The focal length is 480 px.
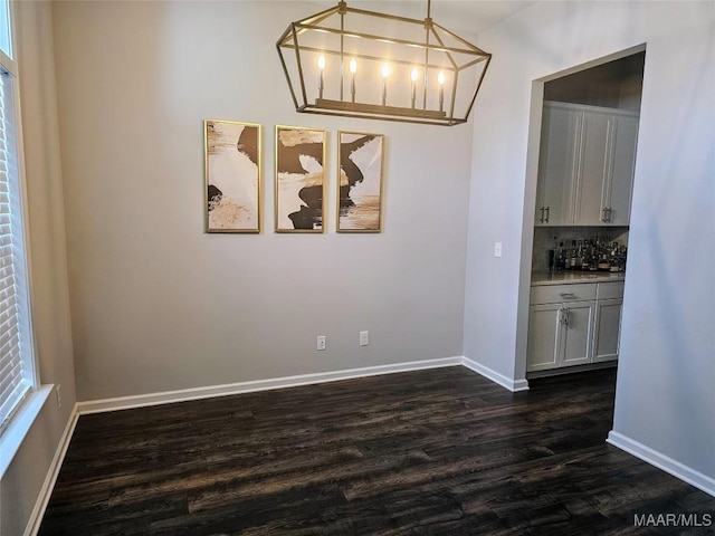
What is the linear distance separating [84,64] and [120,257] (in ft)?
4.17

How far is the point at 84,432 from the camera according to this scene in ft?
9.95

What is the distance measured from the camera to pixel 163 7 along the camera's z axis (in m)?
3.20

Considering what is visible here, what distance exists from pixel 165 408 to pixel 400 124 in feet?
9.37

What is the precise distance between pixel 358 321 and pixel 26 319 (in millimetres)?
2392

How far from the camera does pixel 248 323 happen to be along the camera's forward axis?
3.70 meters

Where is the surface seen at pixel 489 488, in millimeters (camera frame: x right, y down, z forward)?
(704, 1173, 2527)

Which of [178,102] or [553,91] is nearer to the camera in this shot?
[178,102]

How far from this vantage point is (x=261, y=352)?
3768 millimetres

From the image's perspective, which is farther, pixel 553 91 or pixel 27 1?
pixel 553 91

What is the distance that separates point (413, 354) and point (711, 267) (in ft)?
7.89

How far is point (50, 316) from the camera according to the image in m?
2.67

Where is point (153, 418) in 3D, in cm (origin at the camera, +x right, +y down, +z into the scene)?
(-140, 103, 327)

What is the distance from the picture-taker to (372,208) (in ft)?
13.0

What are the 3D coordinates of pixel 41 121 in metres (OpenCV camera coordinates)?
(-1.76, -0.82, 2.65)

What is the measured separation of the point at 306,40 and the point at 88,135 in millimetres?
1664

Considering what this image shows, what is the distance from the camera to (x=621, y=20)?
2.88 meters

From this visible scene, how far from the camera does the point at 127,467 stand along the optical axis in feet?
8.71

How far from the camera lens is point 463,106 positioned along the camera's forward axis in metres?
4.20

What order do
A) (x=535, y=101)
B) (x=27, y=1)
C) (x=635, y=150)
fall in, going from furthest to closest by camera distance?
(x=635, y=150) → (x=535, y=101) → (x=27, y=1)

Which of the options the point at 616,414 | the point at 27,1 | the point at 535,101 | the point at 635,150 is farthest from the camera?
the point at 635,150

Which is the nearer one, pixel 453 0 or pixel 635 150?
pixel 453 0

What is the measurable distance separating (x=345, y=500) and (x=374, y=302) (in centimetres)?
192
